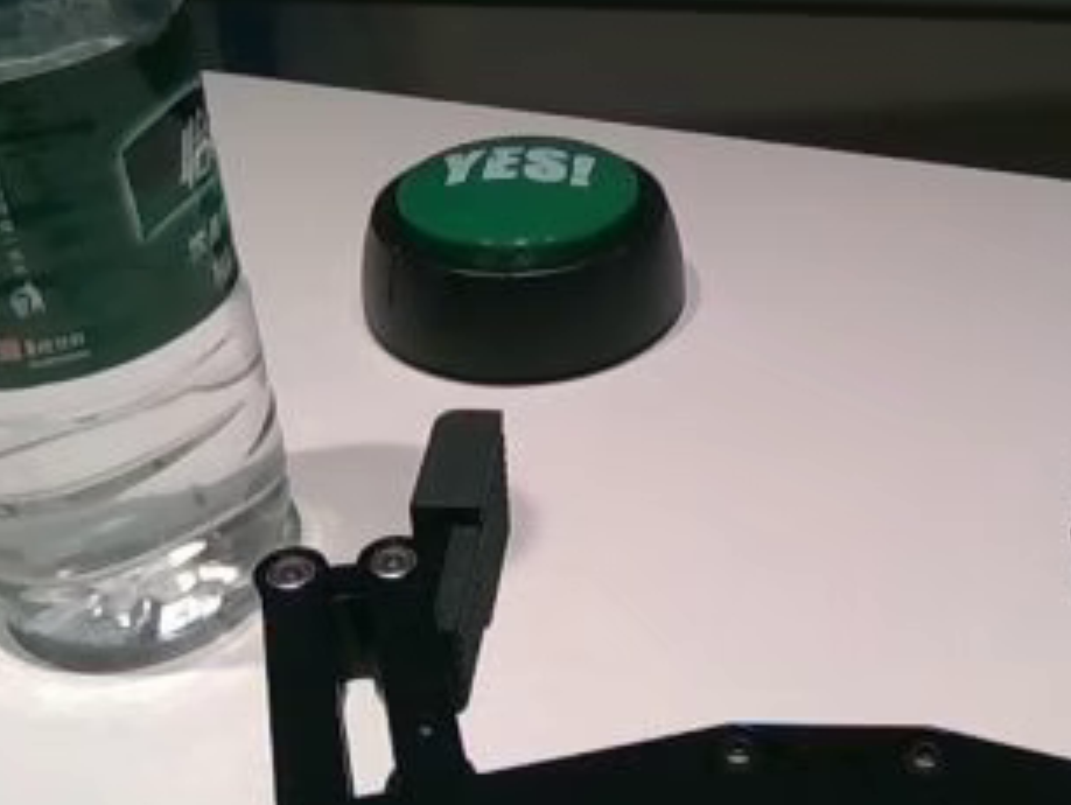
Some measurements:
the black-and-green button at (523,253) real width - 8.1 centimetres.
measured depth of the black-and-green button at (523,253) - 34.1 centimetres.
